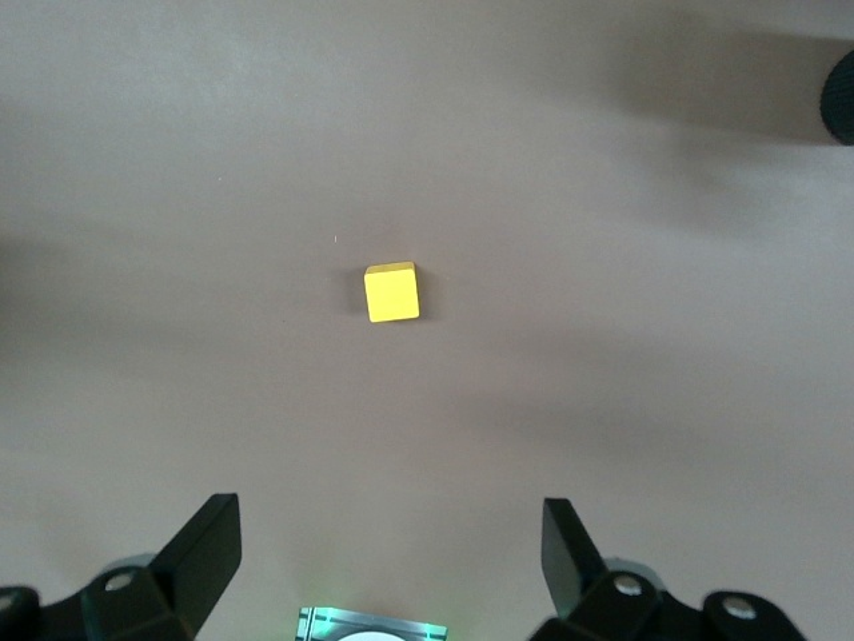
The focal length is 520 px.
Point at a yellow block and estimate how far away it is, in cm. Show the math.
Pixel: (390, 283)
Edges: (388, 265), (394, 319)
Size in the image = sqrt((394 - 388)^2 + (319 - 265)^2) = 54 px
Physical size: about 5.4 cm
Depth = focal length * physical size / size in the image = 520 * 5.4 / 54 = 52.0 cm
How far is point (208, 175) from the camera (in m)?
0.53
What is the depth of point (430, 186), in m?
0.53
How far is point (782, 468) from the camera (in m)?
0.62
